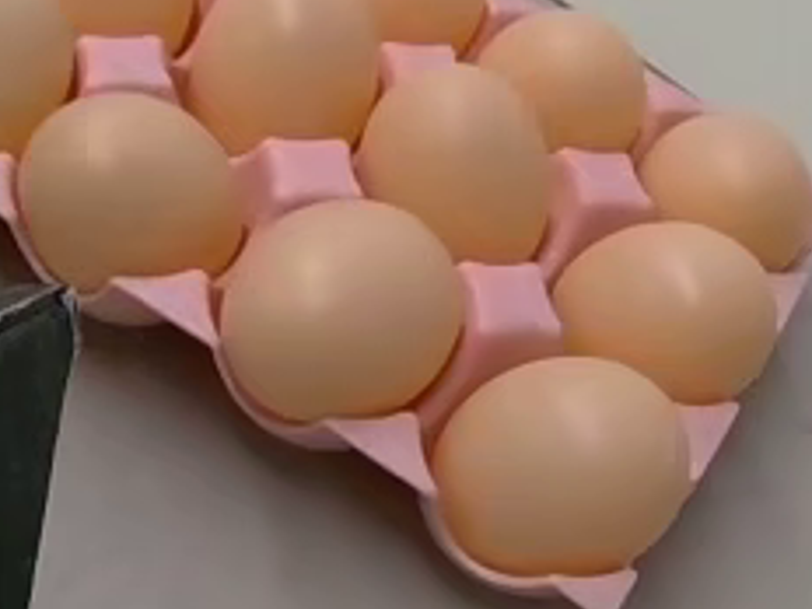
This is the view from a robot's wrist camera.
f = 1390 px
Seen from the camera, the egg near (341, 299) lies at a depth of 9.2 in.
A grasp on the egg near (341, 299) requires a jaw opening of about 1.6 in.
